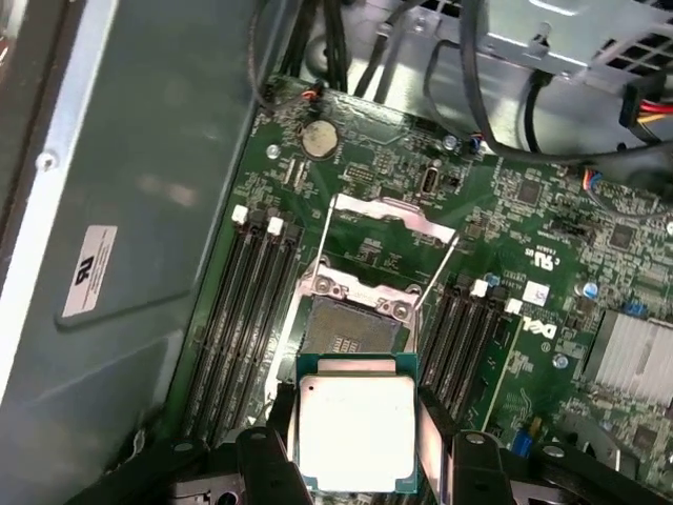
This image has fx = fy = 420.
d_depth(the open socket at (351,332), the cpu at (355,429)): 93 mm
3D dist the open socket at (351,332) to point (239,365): 70 mm
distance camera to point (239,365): 247 mm
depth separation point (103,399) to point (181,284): 38 mm
